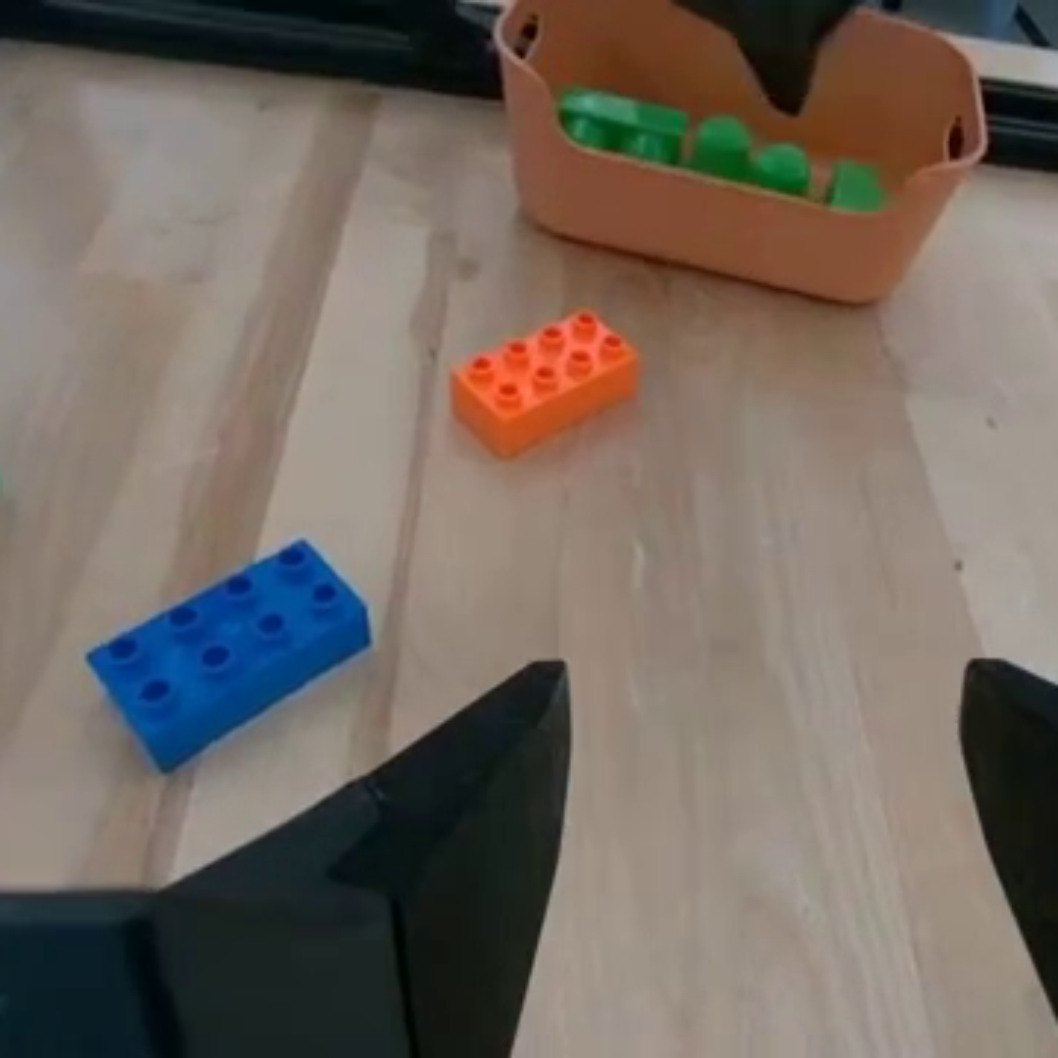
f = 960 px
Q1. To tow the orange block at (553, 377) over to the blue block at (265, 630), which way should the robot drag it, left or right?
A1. left

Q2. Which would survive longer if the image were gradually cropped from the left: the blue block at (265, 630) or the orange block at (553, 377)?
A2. the orange block

